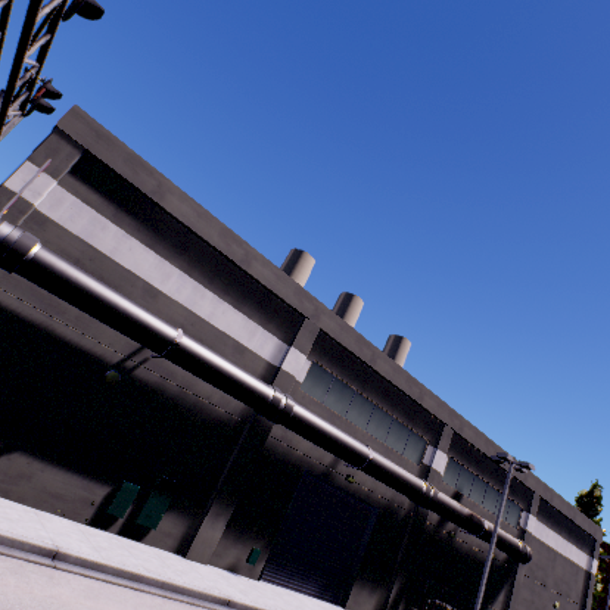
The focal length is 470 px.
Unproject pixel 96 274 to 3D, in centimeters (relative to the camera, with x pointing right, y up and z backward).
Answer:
(-667, 98, -1632)

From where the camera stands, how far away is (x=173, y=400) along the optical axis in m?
17.4

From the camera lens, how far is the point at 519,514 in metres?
29.8

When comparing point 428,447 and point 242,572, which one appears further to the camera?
point 428,447

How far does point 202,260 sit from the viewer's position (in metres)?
18.4

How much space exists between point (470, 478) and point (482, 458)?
4.76ft

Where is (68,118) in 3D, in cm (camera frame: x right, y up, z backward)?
(-735, 590, -1591)

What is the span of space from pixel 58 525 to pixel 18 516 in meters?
1.22

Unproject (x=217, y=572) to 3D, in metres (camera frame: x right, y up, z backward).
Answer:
(-2.95, -9.37, -17.08)

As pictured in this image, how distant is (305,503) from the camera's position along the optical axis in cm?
2062

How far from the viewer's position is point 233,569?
18.3 metres

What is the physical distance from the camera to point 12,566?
10348 millimetres

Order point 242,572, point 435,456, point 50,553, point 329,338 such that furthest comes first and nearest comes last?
1. point 435,456
2. point 329,338
3. point 242,572
4. point 50,553

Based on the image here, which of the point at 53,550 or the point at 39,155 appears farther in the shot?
the point at 39,155

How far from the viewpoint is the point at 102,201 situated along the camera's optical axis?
54.4 feet

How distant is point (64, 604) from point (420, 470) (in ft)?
61.4

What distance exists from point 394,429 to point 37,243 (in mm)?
17339

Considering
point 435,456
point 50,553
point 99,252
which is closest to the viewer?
point 50,553

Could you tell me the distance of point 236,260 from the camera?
62.0 feet

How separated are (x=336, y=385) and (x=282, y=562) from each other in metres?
7.56

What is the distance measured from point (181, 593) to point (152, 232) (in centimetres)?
1132

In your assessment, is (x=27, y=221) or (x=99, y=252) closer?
(x=27, y=221)

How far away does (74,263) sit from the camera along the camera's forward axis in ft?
52.4
